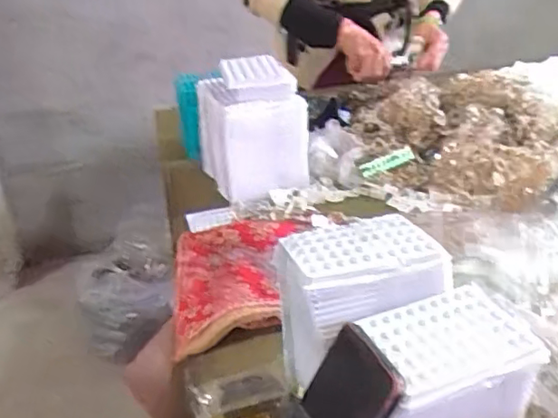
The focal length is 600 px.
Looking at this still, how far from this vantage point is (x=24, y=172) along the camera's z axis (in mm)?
2004

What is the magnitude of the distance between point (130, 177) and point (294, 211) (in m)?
1.251

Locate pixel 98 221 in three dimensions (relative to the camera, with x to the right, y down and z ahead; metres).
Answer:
(-0.608, 0.041, 2.010)

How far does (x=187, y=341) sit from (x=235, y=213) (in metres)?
0.244

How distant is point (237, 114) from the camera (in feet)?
2.900

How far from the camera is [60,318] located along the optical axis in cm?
173.7

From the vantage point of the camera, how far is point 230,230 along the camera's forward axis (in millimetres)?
807

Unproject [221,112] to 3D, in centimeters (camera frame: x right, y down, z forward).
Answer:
(-8.4, -14.1, 87.5)

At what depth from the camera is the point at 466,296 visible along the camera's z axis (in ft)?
1.632

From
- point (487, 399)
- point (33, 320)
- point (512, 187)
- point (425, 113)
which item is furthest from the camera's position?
point (33, 320)

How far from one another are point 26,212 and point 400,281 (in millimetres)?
1851

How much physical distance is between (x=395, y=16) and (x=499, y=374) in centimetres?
114.5

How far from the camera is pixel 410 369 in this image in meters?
0.425

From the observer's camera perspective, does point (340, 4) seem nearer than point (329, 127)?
No

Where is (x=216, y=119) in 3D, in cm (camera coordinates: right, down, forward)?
(-9.3, -13.4, 89.5)

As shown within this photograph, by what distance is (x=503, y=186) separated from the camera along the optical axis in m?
0.886

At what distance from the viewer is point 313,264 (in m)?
0.489

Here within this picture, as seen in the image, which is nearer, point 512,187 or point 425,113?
point 512,187

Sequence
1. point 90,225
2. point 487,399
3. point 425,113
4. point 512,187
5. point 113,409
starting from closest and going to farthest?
point 487,399 < point 512,187 < point 425,113 < point 113,409 < point 90,225

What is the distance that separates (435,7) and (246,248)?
2.649 feet

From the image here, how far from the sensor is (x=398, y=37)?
143.4cm

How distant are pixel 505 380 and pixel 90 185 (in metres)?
1.783

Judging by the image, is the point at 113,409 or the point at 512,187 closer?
the point at 512,187
